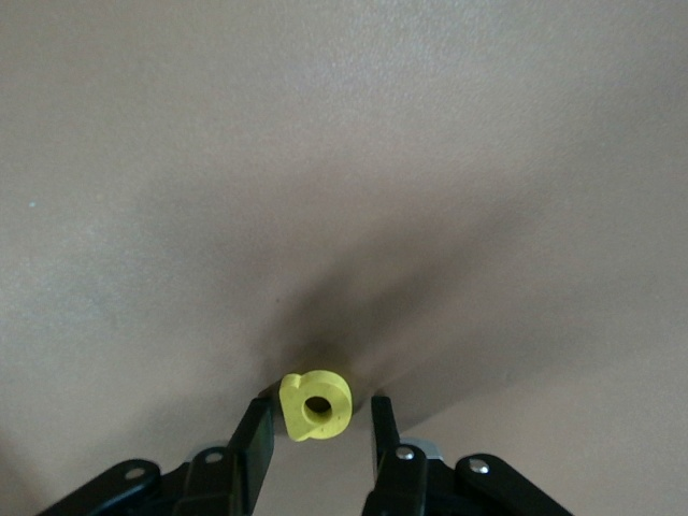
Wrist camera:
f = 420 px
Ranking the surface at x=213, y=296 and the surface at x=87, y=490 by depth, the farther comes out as the surface at x=213, y=296.
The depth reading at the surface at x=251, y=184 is 5.2 inches.
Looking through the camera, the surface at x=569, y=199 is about 5.2 inches away.
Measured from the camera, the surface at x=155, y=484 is 4.3 inches away.
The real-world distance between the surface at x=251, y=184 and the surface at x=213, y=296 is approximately 1.6 inches.
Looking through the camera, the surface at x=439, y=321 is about 5.7 inches away.
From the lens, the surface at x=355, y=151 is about 5.1 inches away.
